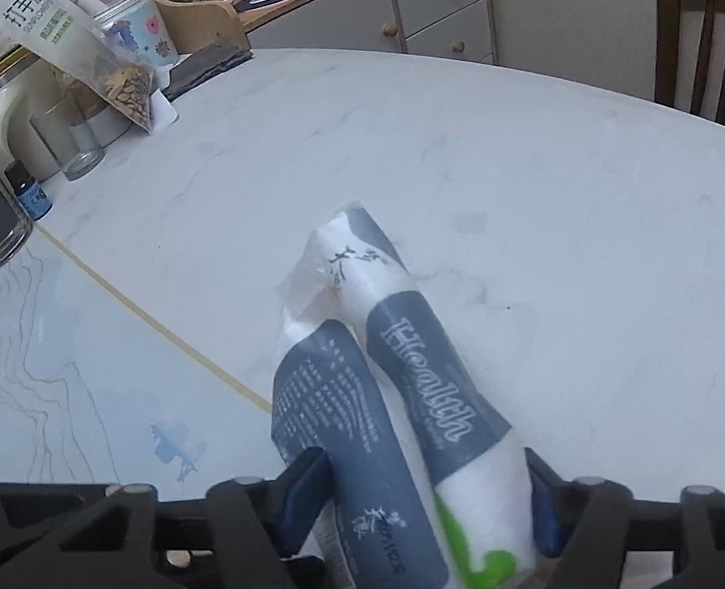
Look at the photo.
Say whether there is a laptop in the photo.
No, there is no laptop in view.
how far away is the worktop at 638,258 from the camera in this shot
I need it in inches. Just the number.
8.3
How far away does the sideboard at 434,6 sit from the point where this was shot? I need it in inches. Just the number.
31.7
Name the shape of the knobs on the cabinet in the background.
Small and round
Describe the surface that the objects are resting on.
They are on a pale, marble-patterned tabletop.
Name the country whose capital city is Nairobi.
Kenya
farther from camera: pixel 720,322 or the spot at 393,394?
pixel 720,322
